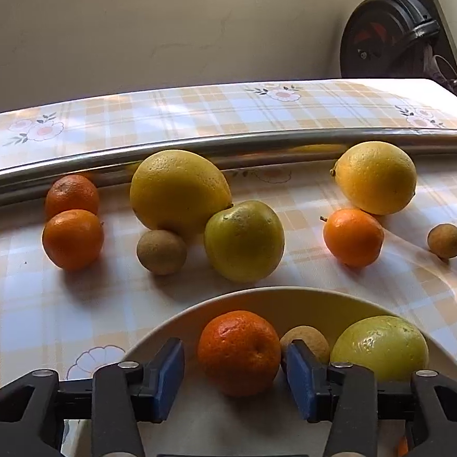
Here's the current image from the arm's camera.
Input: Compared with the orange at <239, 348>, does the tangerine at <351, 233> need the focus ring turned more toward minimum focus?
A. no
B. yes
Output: A. no
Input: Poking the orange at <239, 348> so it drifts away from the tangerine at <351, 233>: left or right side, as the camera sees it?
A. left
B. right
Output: B. right
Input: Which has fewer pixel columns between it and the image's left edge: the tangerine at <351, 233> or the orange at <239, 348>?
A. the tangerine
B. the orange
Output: B. the orange
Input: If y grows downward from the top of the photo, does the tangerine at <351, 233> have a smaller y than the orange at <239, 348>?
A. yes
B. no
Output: A. yes
